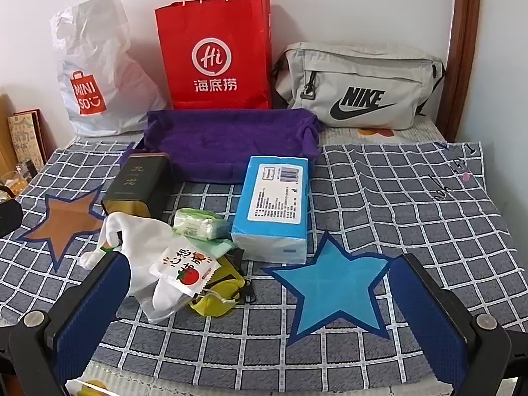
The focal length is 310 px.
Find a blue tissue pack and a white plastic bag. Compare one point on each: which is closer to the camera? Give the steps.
Blue tissue pack: at (269, 226), depth ≈ 35.6 cm
White plastic bag: at (109, 94), depth ≈ 57.8 cm
Comparison: 35.6 < 57.8
Closer to the camera: blue tissue pack
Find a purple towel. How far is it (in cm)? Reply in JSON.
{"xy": [211, 145], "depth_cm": 60.8}
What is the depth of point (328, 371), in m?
0.255
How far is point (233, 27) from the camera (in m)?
0.570
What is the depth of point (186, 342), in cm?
29.0
